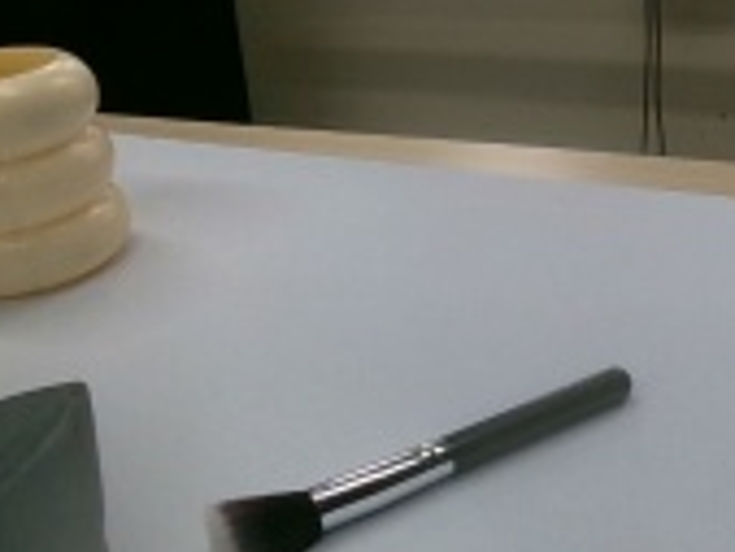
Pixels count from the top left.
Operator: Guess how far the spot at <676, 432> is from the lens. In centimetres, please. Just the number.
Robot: 29.7
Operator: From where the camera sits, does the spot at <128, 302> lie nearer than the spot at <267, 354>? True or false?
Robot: False
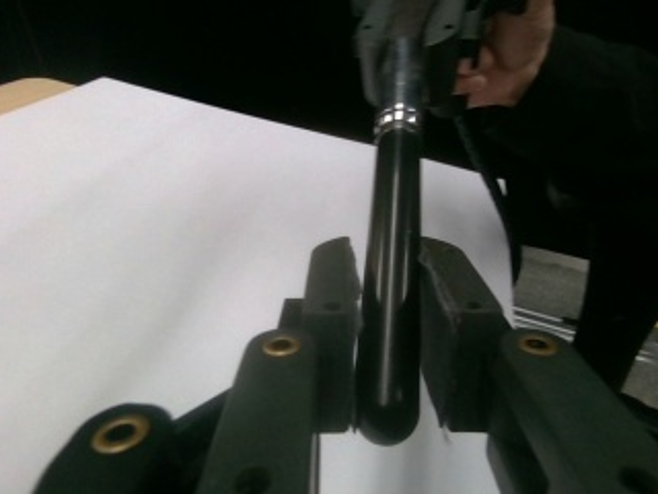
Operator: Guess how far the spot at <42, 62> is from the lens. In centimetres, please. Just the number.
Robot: 128.3
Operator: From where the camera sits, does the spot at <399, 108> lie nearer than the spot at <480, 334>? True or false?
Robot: False
